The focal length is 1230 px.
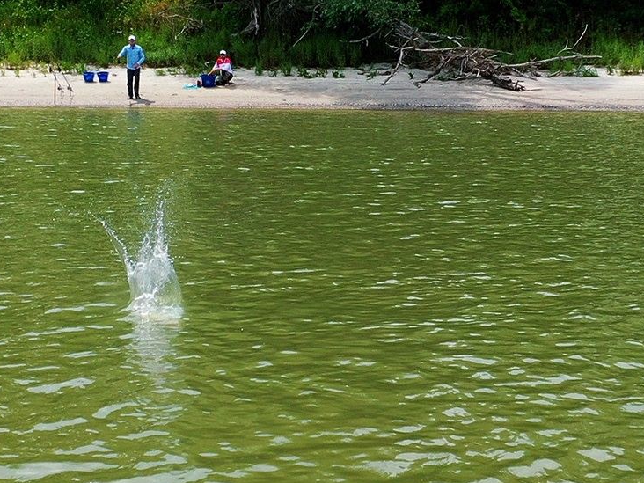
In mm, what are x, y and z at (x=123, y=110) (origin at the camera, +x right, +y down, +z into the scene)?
(-5192, -3428, 33026)

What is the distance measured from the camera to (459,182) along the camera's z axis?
2034 cm

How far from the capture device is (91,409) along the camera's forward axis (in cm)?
915

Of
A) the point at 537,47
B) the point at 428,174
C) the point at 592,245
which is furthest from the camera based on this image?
the point at 537,47

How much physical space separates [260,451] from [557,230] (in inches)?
346

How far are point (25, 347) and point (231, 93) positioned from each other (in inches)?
995

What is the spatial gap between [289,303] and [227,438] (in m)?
3.79

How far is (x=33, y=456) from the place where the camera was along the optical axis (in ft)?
27.1

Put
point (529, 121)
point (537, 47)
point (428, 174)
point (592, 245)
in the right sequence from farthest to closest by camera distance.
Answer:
1. point (537, 47)
2. point (529, 121)
3. point (428, 174)
4. point (592, 245)

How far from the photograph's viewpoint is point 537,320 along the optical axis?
37.9ft

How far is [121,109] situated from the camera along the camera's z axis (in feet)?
109

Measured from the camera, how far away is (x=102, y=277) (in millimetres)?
13391

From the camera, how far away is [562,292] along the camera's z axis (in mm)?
12631

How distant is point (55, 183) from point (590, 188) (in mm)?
8514

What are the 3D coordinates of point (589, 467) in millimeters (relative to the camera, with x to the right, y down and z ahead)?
(1761, 1486, 7939)

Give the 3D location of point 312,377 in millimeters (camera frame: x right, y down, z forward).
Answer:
(-71, 1085, 9762)

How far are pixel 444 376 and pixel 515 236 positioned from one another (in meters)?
6.20

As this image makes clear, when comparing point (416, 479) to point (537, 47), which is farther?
point (537, 47)

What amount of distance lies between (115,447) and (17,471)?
2.27ft

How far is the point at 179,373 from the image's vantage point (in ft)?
32.7

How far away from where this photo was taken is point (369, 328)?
36.8ft

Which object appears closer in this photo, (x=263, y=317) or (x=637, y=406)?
(x=637, y=406)

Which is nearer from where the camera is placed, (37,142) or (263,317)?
(263,317)
